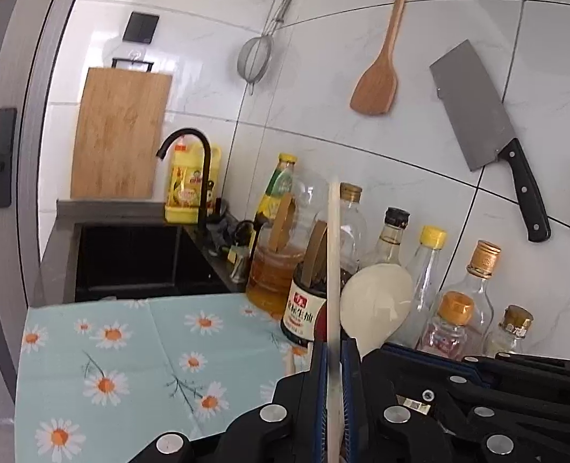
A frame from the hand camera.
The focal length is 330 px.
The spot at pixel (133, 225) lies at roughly 874 mm from the camera.
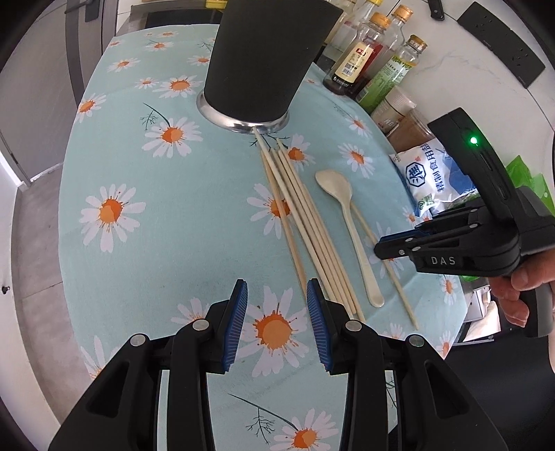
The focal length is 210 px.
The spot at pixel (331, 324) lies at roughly 80 mm from the camera.
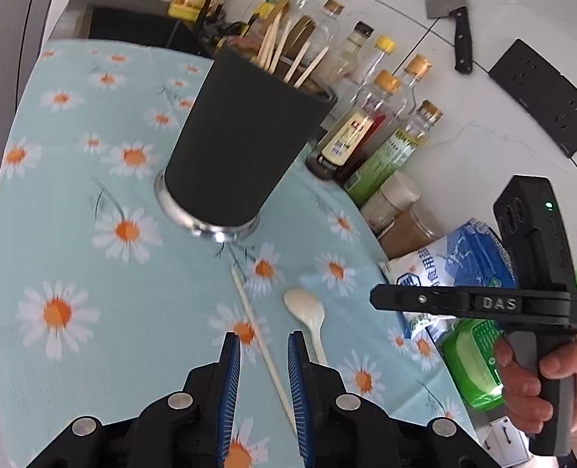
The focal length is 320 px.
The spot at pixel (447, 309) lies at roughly 178 mm from the camera.
